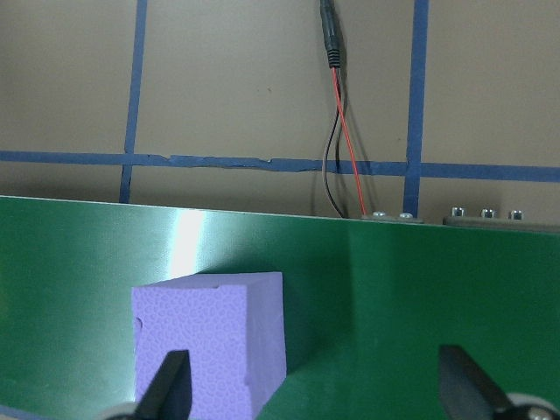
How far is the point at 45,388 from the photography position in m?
0.272

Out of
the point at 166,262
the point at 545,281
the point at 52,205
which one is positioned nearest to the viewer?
the point at 545,281

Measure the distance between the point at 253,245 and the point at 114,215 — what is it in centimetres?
9.9

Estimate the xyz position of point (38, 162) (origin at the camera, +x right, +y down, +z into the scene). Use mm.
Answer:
(-231, -44, 380)

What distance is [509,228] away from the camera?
0.671 feet

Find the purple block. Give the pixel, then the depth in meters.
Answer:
(210, 342), 0.184 meters

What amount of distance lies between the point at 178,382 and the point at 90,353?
6.61 inches

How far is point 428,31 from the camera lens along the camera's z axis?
11.29 inches

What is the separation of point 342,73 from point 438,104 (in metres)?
0.073

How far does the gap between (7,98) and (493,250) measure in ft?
1.451

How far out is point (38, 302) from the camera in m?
0.279

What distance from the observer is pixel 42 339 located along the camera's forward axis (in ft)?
0.904

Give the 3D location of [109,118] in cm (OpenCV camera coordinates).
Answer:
(-15.5, -8.1, 36.0)

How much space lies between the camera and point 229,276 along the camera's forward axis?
0.222 metres

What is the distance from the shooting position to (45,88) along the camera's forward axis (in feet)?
1.253

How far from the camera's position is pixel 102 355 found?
0.262 m

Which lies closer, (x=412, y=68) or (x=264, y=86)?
(x=412, y=68)

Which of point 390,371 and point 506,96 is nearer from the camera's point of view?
point 390,371
